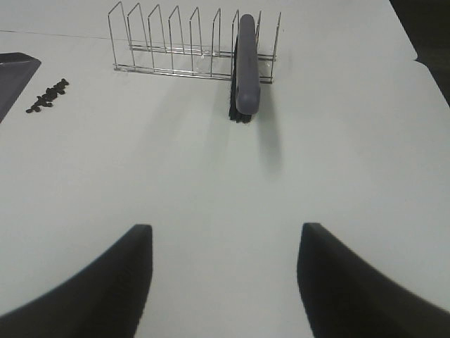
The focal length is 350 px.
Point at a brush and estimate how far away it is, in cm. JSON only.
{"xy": [247, 67], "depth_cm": 42.6}
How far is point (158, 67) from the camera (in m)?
0.669
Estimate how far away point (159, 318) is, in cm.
34.5
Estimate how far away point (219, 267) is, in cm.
38.3
